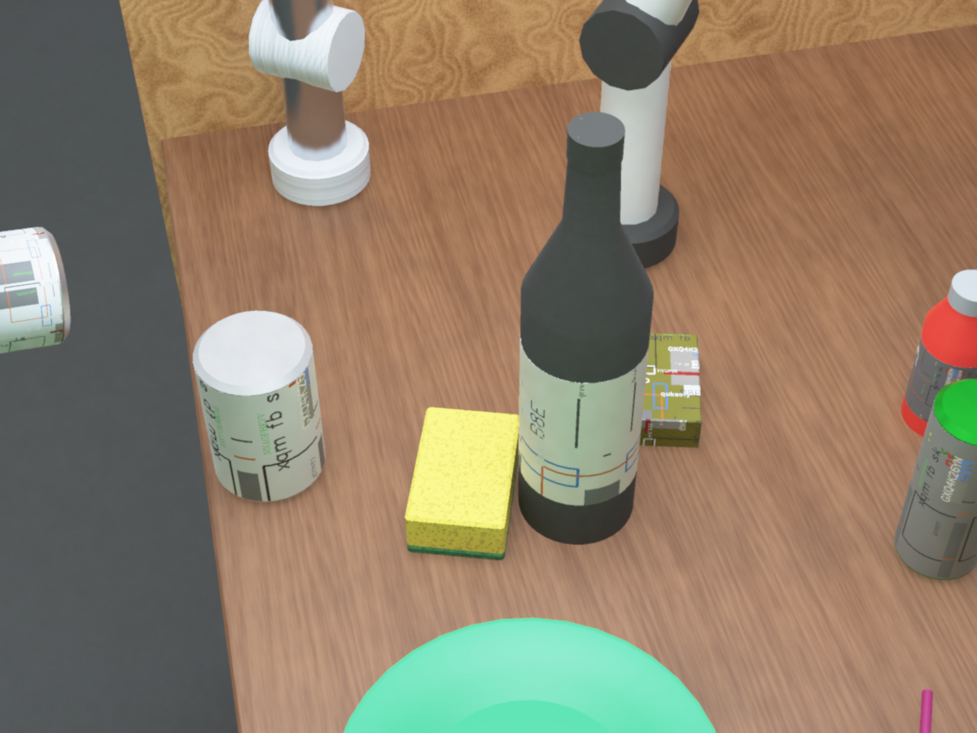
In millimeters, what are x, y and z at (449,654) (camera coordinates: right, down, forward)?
(-23, 170, 914)

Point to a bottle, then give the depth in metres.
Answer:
(584, 352), 0.865 metres

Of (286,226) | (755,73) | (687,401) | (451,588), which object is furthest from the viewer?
(755,73)

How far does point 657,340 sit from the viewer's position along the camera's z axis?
1.08m

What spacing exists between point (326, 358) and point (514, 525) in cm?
20.2

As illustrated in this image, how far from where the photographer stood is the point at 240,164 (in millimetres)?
1264

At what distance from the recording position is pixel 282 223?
121.2 centimetres

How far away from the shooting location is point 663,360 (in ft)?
3.50

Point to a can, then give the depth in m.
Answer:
[260,405], 0.946 m

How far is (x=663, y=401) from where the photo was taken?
1040 mm

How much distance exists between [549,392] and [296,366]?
0.16 metres

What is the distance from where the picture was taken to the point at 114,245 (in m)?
2.38

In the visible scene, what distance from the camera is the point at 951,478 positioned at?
901mm

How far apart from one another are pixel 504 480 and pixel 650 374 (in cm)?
14.3

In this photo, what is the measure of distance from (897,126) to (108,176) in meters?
1.53

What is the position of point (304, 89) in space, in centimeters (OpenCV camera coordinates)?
(-13.8, -20.8, 116.2)

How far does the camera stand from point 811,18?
1352 millimetres

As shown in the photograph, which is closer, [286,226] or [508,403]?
[508,403]

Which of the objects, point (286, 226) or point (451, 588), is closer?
point (451, 588)
